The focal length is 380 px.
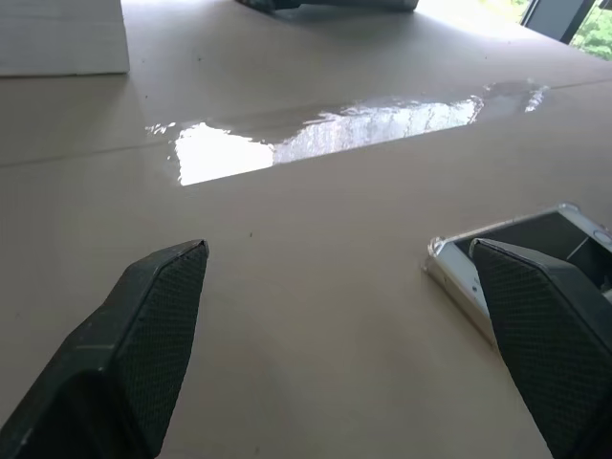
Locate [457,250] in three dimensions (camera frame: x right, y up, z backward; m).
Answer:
(0.066, -0.008, -0.164)

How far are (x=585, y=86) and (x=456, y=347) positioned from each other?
1.476ft

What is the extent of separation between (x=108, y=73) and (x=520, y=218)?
0.259 m

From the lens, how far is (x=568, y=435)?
62mm

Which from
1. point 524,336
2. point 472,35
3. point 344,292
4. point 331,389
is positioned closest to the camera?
point 524,336

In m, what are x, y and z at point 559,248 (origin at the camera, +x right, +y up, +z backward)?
(0.125, -0.009, -0.184)

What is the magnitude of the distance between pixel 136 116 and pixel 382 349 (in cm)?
18.1

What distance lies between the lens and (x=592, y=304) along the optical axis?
0.064 meters

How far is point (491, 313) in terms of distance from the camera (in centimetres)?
9.0

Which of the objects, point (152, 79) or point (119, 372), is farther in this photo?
point (152, 79)

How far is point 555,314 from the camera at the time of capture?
0.220 feet

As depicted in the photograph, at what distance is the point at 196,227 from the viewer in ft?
0.493

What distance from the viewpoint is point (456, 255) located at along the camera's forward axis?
0.161m

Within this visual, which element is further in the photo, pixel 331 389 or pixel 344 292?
pixel 344 292

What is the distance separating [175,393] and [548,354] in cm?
7.3

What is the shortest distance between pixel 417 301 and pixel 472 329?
0.023m

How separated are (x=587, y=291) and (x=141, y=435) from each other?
0.267 ft

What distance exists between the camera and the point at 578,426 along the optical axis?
0.060 meters

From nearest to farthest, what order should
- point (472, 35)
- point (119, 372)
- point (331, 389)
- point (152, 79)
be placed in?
point (119, 372) < point (331, 389) < point (152, 79) < point (472, 35)

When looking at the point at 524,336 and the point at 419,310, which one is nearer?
the point at 524,336

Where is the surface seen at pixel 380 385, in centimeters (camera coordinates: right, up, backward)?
(2.3, -4.8, -11.5)

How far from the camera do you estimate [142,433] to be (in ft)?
0.202

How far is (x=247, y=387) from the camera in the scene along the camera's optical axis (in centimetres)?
10.0
